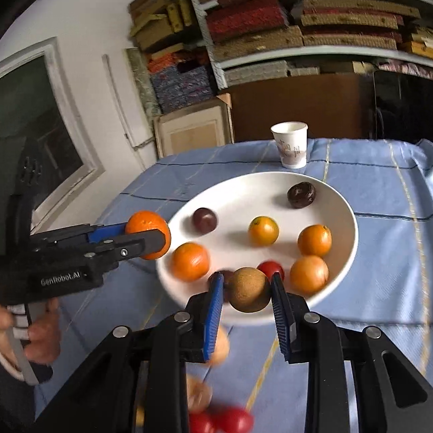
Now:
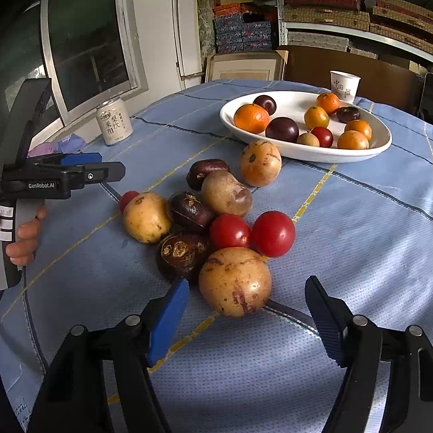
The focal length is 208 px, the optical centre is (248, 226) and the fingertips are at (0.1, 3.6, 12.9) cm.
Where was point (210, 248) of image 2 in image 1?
out of view
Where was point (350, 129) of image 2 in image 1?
[305, 254]
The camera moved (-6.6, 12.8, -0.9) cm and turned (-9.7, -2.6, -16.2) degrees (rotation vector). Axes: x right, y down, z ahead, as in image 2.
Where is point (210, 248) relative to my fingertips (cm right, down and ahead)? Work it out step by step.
Match in image 1: out of view, so can't triangulate
Depth by eye ≈ 14.5 cm
Right of the camera = (x - centre x) * depth / focal length = (210 - 248) * 14.5 / 208 = -2.6 cm
Down from the camera = (y - centre y) * depth / focal length = (248 - 226) * 14.5 / 208 = 1.5 cm
Offset = (right, down, depth) - fingertips = (-2.6, 1.5, 14.5) - (0.1, 3.6, 12.9) = (-2.7, -2.1, 1.6) cm
Between the fingers? no
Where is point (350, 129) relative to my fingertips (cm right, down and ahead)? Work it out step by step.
Match in image 1: (305, 254)
Lens distortion: too large to triangulate
Depth by eye ≈ 22.5 cm
Right of the camera ≈ 13.4 cm
Down from the camera ≈ -12.6 cm
Offset = (right, down, depth) - fingertips = (13.4, -12.6, 22.5) - (0.1, 3.6, 12.9) = (13.3, -16.2, 9.6) cm
Between the fingers? no
